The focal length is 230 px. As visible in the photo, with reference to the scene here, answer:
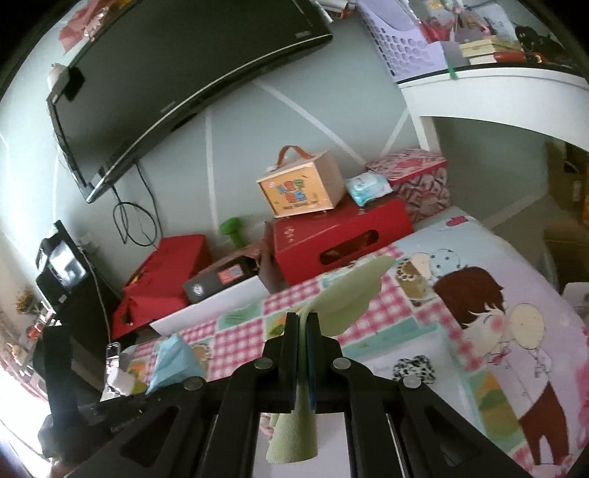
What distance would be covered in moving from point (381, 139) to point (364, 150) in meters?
0.069

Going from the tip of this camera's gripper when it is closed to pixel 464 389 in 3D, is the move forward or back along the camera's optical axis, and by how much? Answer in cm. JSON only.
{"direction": "forward", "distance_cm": 3.0}

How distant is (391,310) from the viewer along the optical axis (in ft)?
1.009

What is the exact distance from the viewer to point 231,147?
2.009ft

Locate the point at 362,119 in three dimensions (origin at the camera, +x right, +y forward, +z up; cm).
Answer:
(19.8, 58.4, 43.4)

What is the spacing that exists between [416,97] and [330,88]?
254 millimetres

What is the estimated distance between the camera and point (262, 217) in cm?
73.9

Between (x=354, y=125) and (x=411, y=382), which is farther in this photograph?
(x=354, y=125)

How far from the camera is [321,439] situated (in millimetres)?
200

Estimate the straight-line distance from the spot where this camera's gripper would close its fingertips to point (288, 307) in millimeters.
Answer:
288

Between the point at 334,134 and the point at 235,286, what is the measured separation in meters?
0.522

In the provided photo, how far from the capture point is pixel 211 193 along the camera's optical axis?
0.682 meters

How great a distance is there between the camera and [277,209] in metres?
0.635

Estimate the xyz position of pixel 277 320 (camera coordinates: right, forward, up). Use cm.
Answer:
(-3.8, 39.8, -11.1)

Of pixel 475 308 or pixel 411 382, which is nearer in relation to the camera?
pixel 411 382

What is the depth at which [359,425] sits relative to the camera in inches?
1.81

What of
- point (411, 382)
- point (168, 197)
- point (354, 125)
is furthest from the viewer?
point (168, 197)

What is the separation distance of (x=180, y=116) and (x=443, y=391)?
72.6 cm

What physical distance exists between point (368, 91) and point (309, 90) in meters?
0.187

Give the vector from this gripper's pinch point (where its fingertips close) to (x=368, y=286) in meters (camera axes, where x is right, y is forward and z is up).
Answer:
(0.048, 0.024, 0.017)

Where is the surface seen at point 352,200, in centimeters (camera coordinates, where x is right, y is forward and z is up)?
(14.0, 55.8, 15.1)

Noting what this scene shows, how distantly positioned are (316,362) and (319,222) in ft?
1.590

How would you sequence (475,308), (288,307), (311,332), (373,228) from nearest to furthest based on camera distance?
1. (311,332)
2. (475,308)
3. (288,307)
4. (373,228)

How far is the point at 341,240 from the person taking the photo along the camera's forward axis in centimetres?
50.0

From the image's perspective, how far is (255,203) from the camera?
28.06 inches

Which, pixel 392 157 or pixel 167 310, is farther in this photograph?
pixel 392 157

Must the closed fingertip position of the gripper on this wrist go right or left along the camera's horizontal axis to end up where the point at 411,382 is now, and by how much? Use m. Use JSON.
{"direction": "right", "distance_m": 0.037}
